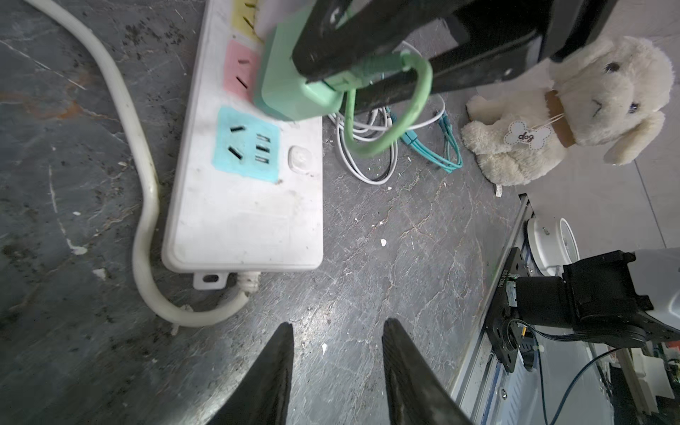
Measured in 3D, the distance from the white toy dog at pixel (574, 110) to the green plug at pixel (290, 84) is 0.41 meters.
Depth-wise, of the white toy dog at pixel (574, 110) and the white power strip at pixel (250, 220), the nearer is the white power strip.
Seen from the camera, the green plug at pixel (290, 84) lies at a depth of 0.10 meters.
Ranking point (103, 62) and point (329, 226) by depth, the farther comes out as point (329, 226).
